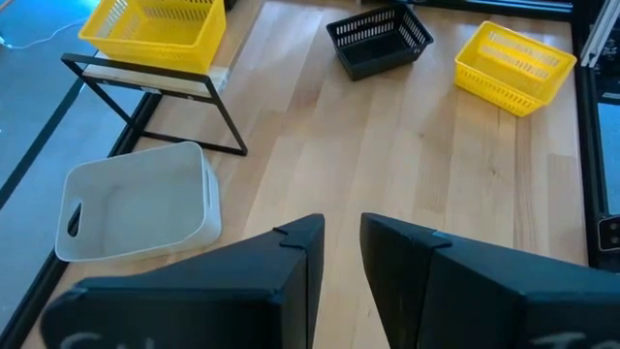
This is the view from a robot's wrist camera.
Q1. Camera distance of the spot at pixel <469, 74> in cm? Digits only.
A1. 53.7

Q2. Give me the depth of the spot at pixel <597, 119>. Use cm. Digits only.
A2. 52.8

Q3. camera to the spot at pixel <590, 191> distance pls
Use cm. Digits only.
A3. 47.0

